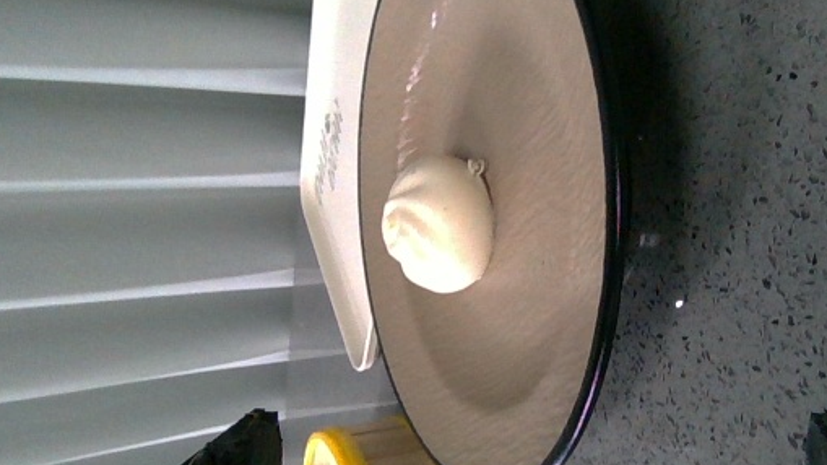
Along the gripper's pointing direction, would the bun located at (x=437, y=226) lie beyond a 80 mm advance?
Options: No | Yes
Yes
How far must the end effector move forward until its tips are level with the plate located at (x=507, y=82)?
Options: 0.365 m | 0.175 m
0.175 m
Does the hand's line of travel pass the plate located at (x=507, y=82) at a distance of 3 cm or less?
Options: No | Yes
Yes
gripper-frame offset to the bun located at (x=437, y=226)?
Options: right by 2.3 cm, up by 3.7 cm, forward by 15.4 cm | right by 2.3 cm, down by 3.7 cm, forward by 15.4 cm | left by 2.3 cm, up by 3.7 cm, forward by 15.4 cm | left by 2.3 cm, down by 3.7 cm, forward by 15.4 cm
left by 2.3 cm, down by 3.7 cm, forward by 15.4 cm
